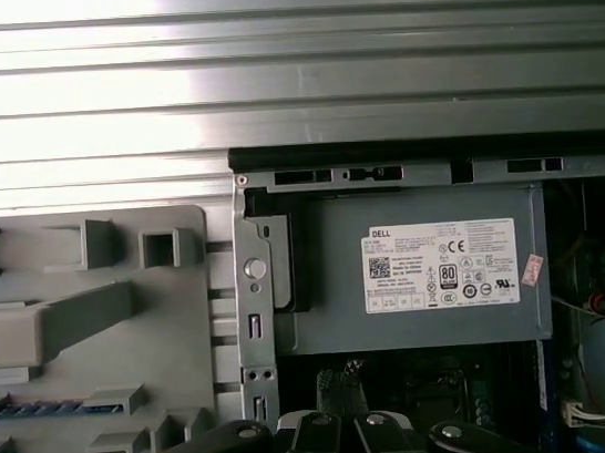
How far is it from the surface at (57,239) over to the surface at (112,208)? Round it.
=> My estimate is 0.05 meters.
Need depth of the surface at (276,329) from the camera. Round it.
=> It's 0.21 meters away.
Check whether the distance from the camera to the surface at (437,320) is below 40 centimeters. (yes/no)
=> yes
